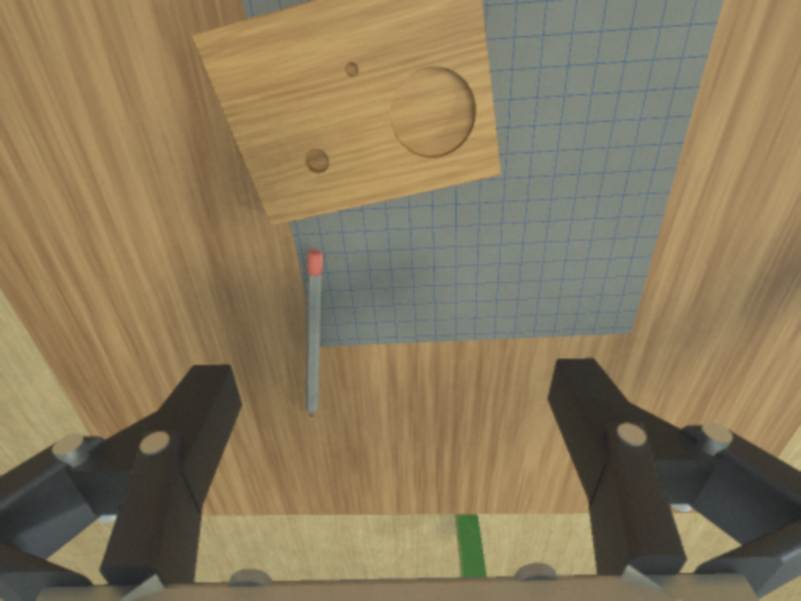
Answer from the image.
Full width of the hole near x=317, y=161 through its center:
12 mm
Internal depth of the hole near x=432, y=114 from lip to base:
6 mm
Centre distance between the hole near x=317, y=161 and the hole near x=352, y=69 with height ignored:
45 mm
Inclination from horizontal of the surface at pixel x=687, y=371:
0°
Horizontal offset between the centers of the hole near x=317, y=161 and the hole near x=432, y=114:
61 mm
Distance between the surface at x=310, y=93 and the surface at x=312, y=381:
183 mm
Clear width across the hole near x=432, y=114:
41 mm
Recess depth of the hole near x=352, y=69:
4 mm
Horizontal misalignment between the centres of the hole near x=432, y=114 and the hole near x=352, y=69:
42 mm
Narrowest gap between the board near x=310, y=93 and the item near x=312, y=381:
22 mm
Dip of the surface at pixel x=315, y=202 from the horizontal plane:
0°
